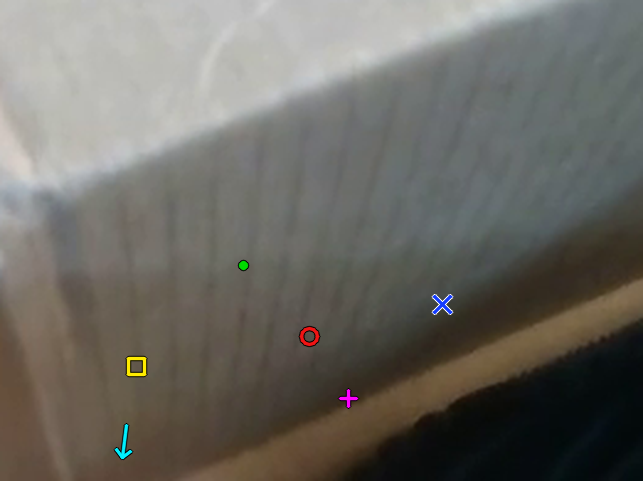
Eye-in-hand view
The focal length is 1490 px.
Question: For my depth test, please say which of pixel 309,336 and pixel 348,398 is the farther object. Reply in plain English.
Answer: Pixel 348,398 is farther.

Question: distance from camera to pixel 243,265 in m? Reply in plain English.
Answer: Approximately 0.172 m.

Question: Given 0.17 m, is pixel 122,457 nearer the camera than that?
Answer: Nope.

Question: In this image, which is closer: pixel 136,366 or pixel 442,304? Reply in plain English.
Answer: That would be pixel 136,366.

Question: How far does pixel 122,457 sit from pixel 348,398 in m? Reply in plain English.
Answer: About 0.046 m apart.

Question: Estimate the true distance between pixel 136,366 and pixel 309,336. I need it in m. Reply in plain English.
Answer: About 0.031 m apart.

